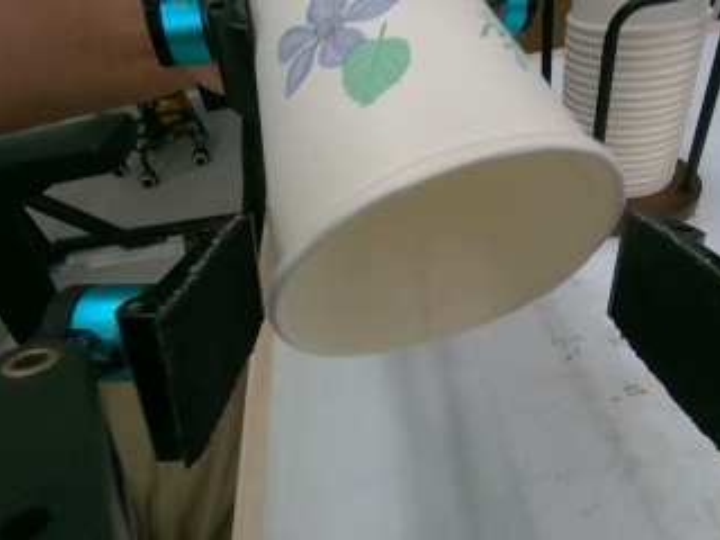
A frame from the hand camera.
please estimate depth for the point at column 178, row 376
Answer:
7.8 centimetres
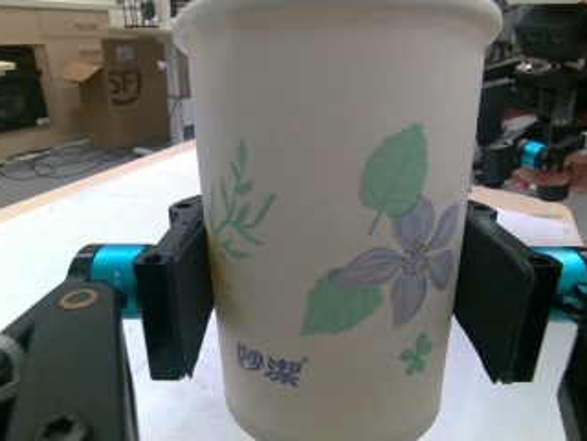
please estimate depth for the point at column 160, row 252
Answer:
7.6 centimetres
